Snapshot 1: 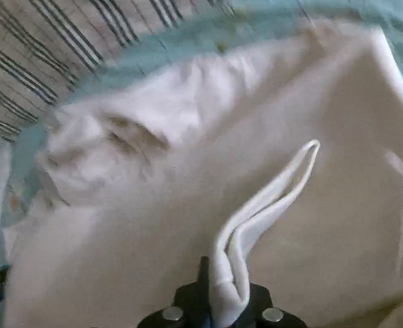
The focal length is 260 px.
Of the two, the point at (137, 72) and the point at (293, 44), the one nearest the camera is the point at (293, 44).
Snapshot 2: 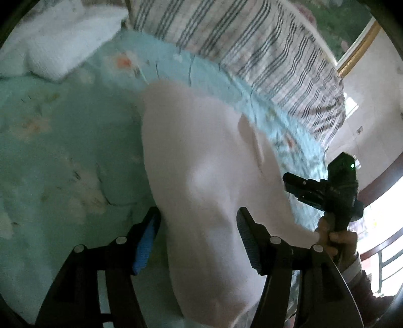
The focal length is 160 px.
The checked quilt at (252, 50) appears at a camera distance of 39cm.
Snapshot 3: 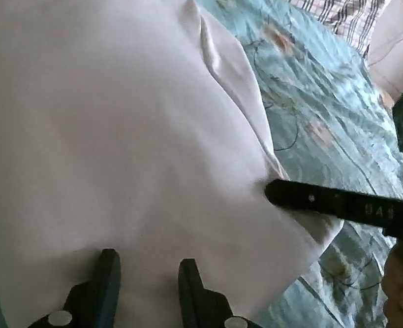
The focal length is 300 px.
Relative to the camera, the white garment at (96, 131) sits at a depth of 13cm.
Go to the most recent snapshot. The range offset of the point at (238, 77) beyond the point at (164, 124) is 11cm.
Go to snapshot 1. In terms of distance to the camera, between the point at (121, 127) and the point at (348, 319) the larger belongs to the point at (121, 127).
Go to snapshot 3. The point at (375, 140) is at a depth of 49cm.
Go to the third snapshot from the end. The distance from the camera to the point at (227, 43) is 30cm.
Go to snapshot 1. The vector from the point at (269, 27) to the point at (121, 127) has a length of 20cm.
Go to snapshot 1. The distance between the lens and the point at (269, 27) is 27cm.
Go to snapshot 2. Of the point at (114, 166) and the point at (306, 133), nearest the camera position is the point at (114, 166).
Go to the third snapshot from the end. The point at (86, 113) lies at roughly 24cm from the camera.
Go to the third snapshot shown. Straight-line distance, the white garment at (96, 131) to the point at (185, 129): 6cm.
